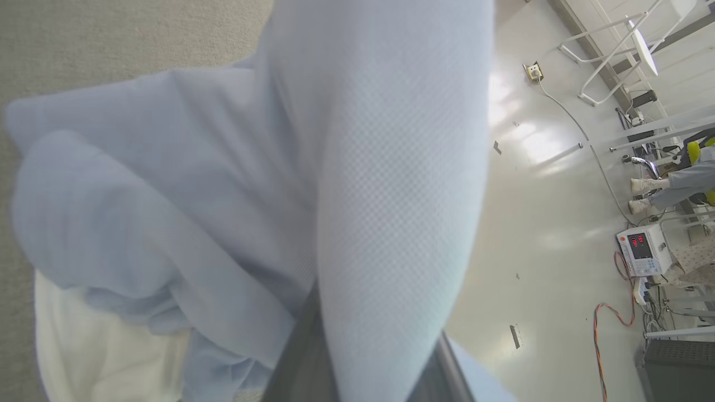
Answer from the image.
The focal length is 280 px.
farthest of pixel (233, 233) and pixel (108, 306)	pixel (108, 306)
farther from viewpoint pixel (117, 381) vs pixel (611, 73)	pixel (611, 73)
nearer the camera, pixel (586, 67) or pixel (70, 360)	pixel (70, 360)
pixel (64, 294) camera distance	13 cm
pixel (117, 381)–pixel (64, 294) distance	5 cm
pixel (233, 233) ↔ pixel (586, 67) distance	347 cm
